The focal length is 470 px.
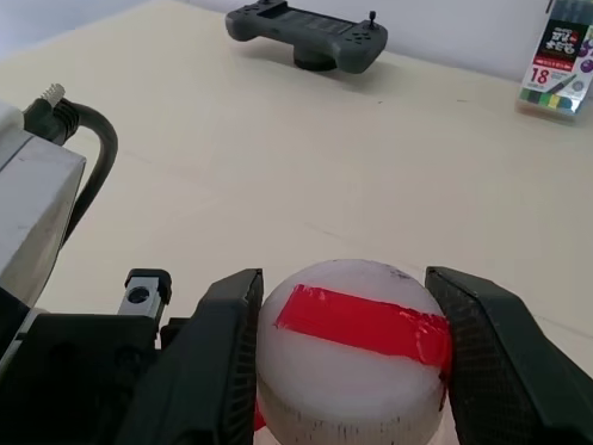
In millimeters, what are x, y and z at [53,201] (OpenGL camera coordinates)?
(-42, 4, -80)

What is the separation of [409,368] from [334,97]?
512mm

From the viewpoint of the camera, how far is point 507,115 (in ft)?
1.759

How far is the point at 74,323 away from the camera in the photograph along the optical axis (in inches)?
4.37

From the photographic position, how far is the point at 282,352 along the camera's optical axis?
81 millimetres

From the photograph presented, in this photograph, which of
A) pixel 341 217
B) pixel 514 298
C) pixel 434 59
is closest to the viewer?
pixel 514 298

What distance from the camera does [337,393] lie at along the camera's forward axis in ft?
0.248

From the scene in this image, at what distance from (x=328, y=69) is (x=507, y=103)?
222 millimetres

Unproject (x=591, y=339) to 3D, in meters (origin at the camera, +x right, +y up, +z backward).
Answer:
(0.189, -0.075, -0.295)

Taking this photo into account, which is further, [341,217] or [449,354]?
[341,217]

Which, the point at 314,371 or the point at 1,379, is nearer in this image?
the point at 314,371

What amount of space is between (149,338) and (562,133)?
53.0 centimetres

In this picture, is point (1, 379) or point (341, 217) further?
point (341, 217)

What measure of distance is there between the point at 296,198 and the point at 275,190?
2.2 cm

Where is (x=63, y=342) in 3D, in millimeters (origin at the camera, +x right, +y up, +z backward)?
(-54, -28, -107)

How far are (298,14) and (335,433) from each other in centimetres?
61.1

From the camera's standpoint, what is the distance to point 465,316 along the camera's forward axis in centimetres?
8.0

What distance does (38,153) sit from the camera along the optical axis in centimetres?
8.4

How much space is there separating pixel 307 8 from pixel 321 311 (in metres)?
0.690

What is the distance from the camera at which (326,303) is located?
0.085 meters

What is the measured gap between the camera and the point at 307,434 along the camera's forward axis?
0.078m

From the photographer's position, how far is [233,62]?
0.625 metres

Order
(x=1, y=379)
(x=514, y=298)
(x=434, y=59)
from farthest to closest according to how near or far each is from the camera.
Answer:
(x=434, y=59), (x=1, y=379), (x=514, y=298)
